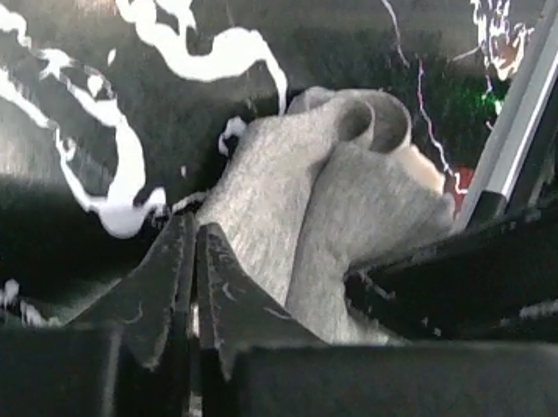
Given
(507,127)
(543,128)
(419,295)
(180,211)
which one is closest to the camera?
(180,211)

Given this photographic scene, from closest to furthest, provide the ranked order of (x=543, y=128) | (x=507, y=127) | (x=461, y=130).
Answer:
(x=461, y=130)
(x=507, y=127)
(x=543, y=128)

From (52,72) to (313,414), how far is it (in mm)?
100

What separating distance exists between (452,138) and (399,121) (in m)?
0.089

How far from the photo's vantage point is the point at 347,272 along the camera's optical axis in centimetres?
18.0

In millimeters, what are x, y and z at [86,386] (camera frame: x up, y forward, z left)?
(-10, 35, 11)

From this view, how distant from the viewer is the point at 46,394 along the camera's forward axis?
0.032m

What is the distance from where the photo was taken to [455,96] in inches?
10.46

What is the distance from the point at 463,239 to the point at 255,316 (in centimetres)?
9.3

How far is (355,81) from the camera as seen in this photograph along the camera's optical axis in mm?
201

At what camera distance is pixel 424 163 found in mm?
187

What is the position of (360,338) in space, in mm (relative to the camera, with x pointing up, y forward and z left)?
(-36, 180, -23)

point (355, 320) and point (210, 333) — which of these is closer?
point (210, 333)

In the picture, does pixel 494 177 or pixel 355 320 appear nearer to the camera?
pixel 355 320

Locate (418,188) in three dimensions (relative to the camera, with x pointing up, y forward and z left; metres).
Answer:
(0.006, 0.179, -0.039)

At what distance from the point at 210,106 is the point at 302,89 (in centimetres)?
3.9

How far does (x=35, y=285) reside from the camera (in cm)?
12.3

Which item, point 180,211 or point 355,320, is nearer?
point 180,211

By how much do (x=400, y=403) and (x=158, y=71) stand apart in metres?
0.115

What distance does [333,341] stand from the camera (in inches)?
6.90

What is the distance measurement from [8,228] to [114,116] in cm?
3.3

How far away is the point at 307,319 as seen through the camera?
174 millimetres

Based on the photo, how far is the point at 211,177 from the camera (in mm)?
158
